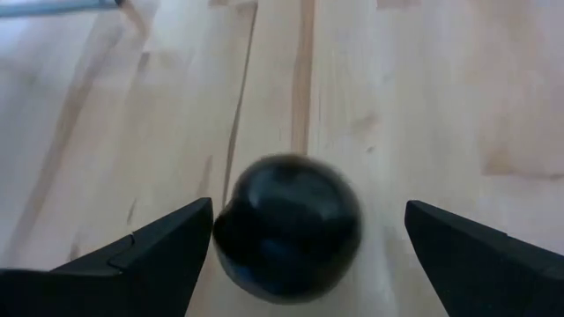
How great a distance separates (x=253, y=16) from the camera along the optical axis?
0.692ft

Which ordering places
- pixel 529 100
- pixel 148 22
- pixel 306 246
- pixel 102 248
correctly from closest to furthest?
pixel 102 248, pixel 306 246, pixel 529 100, pixel 148 22

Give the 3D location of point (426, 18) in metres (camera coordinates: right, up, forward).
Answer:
(0.092, 0.092, 0.183)

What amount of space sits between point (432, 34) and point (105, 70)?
0.756ft

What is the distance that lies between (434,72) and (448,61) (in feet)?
0.039

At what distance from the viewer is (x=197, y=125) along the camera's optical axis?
17.7 cm

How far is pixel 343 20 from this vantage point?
194 millimetres

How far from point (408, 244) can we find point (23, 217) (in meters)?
0.217

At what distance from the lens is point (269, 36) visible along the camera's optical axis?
199 millimetres

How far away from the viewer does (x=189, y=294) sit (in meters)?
0.089

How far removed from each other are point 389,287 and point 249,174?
0.261 feet

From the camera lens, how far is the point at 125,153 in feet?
0.581

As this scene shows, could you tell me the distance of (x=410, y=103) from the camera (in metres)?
0.159

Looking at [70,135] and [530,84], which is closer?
[530,84]

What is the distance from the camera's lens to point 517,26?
6.62 inches

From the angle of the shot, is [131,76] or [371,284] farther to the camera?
[131,76]

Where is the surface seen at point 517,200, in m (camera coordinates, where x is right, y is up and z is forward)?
(0.107, -0.018, 0.130)

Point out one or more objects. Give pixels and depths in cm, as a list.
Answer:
- dark ball (288, 228): 9.1 cm
